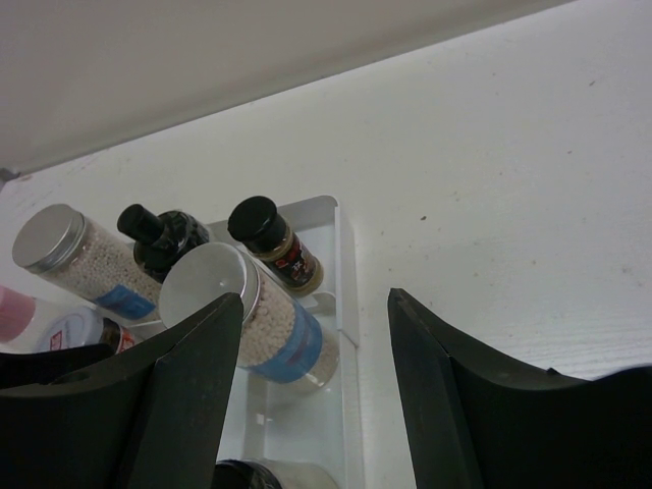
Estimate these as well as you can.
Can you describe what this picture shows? A dark two-fingered gripper is above a white surface, with several jars and bottles in a white tray on the left.
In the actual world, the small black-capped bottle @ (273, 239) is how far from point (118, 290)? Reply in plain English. Between the small black-capped bottle @ (273, 239) and point (118, 290), the distance is 151 millimetres.
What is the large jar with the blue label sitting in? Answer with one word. Tray
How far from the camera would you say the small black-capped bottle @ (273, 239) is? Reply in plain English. Relative to the camera, the small black-capped bottle @ (273, 239) sits at a depth of 305 millimetres.
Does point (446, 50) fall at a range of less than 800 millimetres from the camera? Yes.
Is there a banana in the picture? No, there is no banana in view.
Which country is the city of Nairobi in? Kenya
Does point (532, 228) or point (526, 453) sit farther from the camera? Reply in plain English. In terms of distance to the camera, between point (532, 228) and point (526, 453) the larger belongs to point (532, 228).
